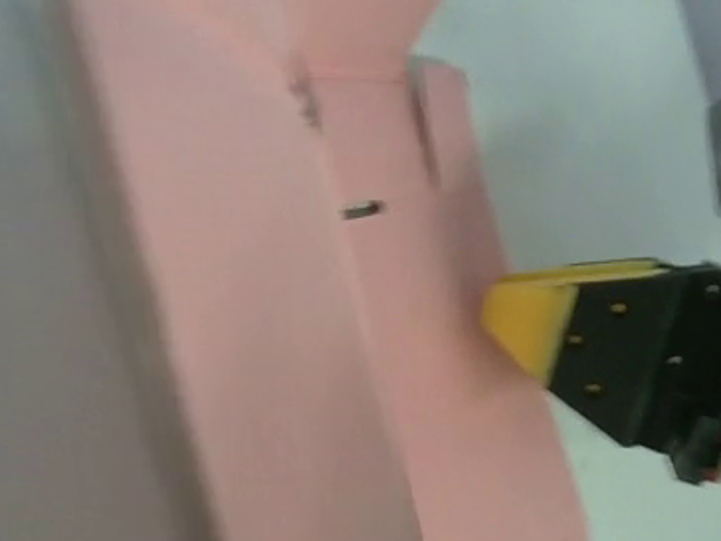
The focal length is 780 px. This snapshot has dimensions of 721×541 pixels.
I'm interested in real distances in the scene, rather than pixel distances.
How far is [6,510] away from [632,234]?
346 mm

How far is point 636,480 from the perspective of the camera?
35.7cm

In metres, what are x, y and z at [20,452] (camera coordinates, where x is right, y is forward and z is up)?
(-0.067, 0.158, -0.036)

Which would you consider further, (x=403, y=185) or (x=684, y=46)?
(x=684, y=46)

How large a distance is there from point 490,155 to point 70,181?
0.183 metres

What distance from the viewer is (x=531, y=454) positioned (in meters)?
0.288

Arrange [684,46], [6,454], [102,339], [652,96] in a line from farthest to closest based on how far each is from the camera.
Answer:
[684,46] > [652,96] > [102,339] > [6,454]

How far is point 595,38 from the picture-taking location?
433 millimetres

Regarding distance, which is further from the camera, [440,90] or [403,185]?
[440,90]

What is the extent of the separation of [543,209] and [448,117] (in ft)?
0.239

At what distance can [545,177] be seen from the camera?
1.155 ft

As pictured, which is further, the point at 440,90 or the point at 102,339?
the point at 440,90

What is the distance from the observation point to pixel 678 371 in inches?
8.41

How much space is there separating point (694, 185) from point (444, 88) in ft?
0.955

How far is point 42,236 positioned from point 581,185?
10.79 inches

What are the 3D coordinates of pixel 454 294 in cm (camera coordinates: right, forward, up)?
(3.4, 27.6, -0.9)

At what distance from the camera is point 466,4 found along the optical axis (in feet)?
1.087

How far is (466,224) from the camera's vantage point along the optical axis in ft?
0.959

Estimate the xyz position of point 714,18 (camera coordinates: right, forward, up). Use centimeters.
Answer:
(27.7, 60.0, 19.7)

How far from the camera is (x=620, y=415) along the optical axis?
0.217m

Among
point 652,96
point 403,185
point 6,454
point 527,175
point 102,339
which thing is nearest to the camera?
point 6,454

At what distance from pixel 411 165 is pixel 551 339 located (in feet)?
0.272

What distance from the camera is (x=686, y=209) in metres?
0.490
